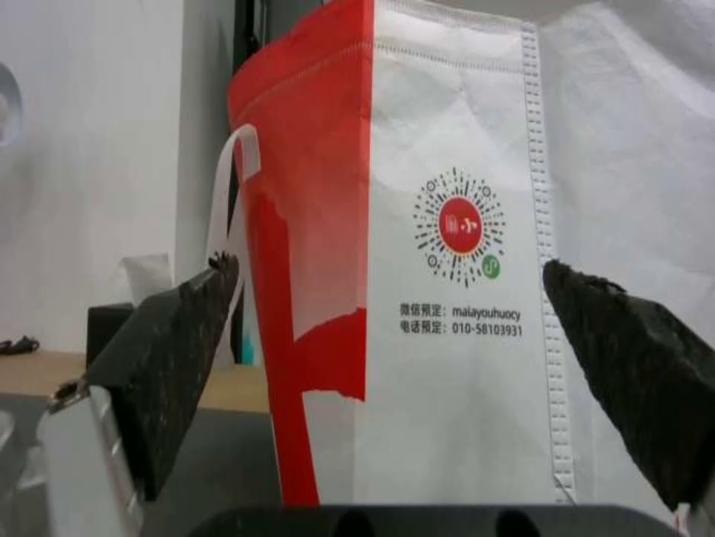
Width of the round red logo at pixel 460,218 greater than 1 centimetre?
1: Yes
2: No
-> 1
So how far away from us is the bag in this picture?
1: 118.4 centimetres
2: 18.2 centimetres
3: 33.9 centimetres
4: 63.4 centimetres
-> 2
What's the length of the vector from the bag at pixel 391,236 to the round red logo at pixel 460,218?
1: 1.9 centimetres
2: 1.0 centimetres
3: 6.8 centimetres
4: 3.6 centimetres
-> 4
